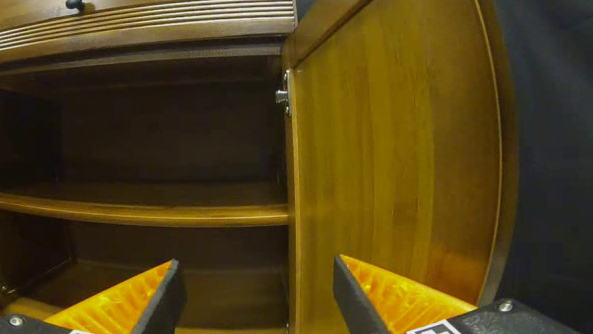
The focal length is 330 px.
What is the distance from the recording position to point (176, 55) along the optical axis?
13.17 inches

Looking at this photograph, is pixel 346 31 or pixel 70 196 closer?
pixel 346 31

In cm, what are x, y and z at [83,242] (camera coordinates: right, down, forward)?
(-55.4, 26.1, 70.7)

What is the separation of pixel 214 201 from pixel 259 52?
247 millimetres

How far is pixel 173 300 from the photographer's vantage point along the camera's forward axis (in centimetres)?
12.9

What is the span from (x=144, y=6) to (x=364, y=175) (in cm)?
33.9

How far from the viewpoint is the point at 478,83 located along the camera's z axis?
0.092 m

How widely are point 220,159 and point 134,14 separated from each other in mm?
426

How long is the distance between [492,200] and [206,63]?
39.4cm

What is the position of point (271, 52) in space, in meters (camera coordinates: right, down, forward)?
(-0.027, -0.153, 0.354)

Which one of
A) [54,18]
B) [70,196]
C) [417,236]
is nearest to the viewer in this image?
[417,236]

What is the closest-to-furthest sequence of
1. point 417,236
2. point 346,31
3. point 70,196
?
point 417,236, point 346,31, point 70,196

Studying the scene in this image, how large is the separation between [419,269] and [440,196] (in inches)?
1.69

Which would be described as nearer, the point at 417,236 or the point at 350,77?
the point at 417,236

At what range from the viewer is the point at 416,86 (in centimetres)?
12.8

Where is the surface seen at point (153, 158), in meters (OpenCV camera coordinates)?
(-0.323, -0.014, 0.676)

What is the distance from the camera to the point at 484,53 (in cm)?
8.6

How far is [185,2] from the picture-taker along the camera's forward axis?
12.48 inches

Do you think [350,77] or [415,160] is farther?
[350,77]

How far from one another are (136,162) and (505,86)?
28.86 inches

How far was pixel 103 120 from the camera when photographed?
65.7 centimetres

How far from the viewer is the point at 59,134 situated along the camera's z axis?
0.640m

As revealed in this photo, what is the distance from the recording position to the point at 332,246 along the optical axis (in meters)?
0.260
